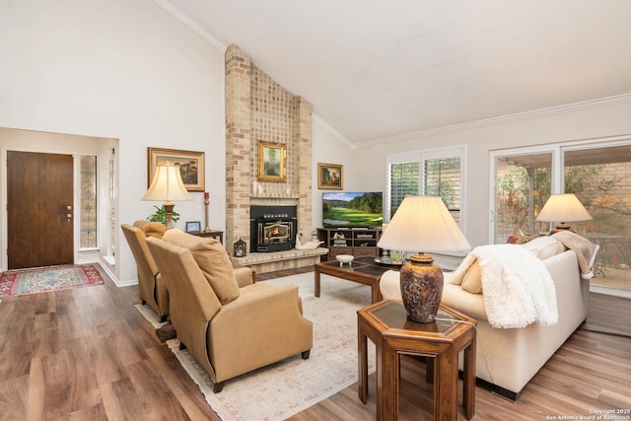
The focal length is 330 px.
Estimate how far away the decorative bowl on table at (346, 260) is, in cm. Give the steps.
Edge pixels: (335, 258), (354, 258)
Real span ≈ 22.4 cm
Apparent span = 354 - 335 = 19 px
Depth = focal length * real span / apparent span = 330 * 22.4 / 19 = 389.1 cm
